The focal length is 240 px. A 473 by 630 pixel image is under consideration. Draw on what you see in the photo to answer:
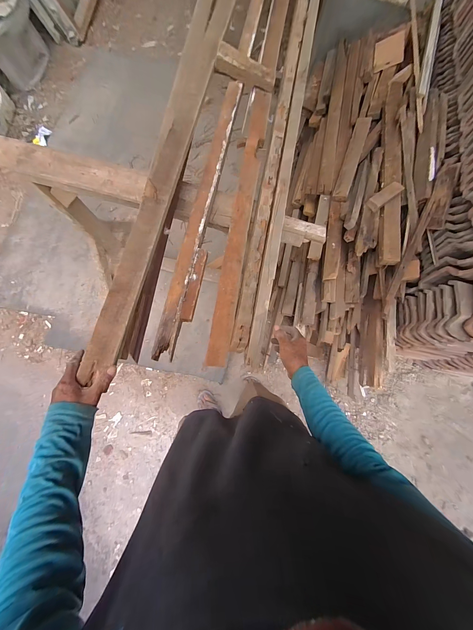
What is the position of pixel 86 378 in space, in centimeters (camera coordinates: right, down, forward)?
(-29.5, 12.5, 48.1)

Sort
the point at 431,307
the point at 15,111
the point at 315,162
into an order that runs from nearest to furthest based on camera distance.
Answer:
the point at 431,307, the point at 315,162, the point at 15,111

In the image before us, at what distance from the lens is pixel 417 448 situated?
143.3 centimetres

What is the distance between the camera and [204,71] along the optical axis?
30.26 inches

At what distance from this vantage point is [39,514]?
343 millimetres

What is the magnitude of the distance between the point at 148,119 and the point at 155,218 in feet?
6.002

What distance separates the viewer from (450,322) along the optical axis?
0.948m

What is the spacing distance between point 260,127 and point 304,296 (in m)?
0.707

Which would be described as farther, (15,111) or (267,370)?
(15,111)

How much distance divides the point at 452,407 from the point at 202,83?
205.1 cm

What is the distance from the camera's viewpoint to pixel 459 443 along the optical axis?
4.780 ft

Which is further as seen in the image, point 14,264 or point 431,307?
point 14,264

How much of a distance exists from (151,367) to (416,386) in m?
1.575

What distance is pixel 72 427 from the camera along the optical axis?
415mm

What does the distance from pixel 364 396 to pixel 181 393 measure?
3.529ft

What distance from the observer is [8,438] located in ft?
5.120

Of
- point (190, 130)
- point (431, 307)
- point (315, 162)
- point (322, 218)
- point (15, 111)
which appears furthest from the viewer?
point (15, 111)

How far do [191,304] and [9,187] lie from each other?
6.378 ft

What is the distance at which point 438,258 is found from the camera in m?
1.024

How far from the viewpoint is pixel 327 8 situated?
1459 millimetres

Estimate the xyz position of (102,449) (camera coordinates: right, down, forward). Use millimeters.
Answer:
(-740, 745, 1350)

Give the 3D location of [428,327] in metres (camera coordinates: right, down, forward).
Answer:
(0.808, 0.051, 1.031)

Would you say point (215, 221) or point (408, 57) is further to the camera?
point (408, 57)
